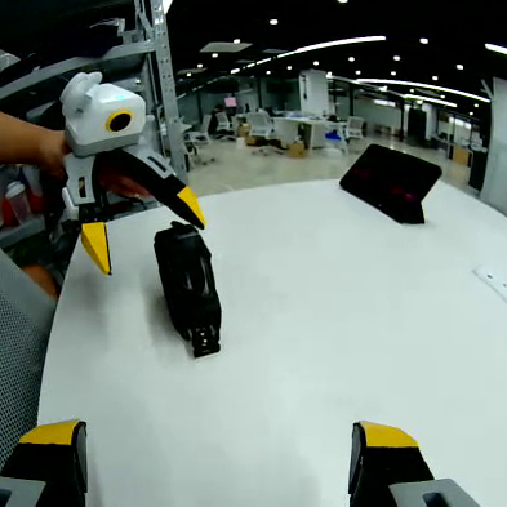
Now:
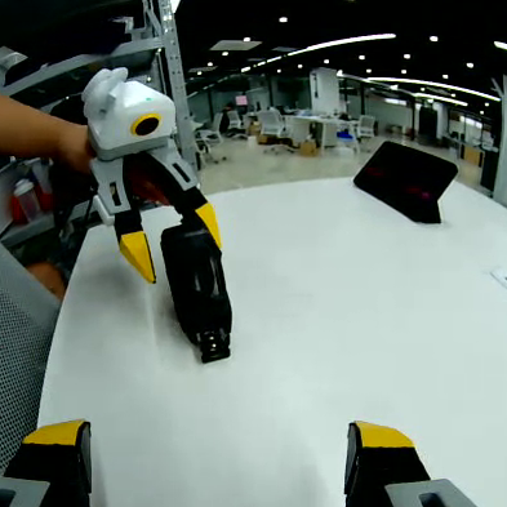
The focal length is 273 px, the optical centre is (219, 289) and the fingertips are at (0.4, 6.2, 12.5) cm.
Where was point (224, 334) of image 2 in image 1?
[214, 331]
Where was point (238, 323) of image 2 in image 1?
[227, 321]
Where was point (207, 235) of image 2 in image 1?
[197, 237]
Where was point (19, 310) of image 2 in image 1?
[16, 310]
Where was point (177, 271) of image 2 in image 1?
[170, 271]
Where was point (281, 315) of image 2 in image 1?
[269, 313]
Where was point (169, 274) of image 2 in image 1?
[162, 273]
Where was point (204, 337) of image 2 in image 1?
[195, 333]
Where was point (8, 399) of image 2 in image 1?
[5, 398]
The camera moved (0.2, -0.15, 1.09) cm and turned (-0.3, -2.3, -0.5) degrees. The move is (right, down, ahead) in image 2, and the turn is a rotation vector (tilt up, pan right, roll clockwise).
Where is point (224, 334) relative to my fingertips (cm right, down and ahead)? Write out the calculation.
In image 1: (214, 331)
Lens distortion: small
Corrected for the turn = (214, 331) rotated by (0.3, 2.3, 0.5) degrees = (225, 330)
Parallax in y = 330 - 334 = -4 px, too small to triangulate
Estimated depth: about 22.4 cm
Right of the camera = (x - centre x) * depth / focal length = (224 - 219) * 22.4 / 273 = 0.4 cm
Down from the camera = (y - centre y) * depth / focal length = (334 - 289) * 22.4 / 273 = 3.7 cm
Offset = (right, down, depth) - fingertips = (0.4, 3.7, 22.4) - (0.4, 6.2, 12.5) = (0.0, -2.5, 9.9) cm
Would closing now pinch that exact spot? no
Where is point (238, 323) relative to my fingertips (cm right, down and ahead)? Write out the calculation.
In image 1: (227, 321)
Lens distortion: small
Corrected for the turn = (227, 321) rotated by (0.3, 2.3, 0.5) degrees = (238, 320)
Parallax in y = 320 - 323 = -3 px, too small to triangulate
Estimated depth: about 24.8 cm
Right of the camera = (x - centre x) * depth / focal length = (238 - 219) * 24.8 / 273 = 1.7 cm
Down from the camera = (y - centre y) * depth / focal length = (323 - 289) * 24.8 / 273 = 3.1 cm
Offset = (right, down, depth) - fingertips = (1.7, 3.1, 24.8) - (0.4, 6.2, 12.5) = (1.3, -3.1, 12.3) cm
Would closing now pinch that exact spot? no
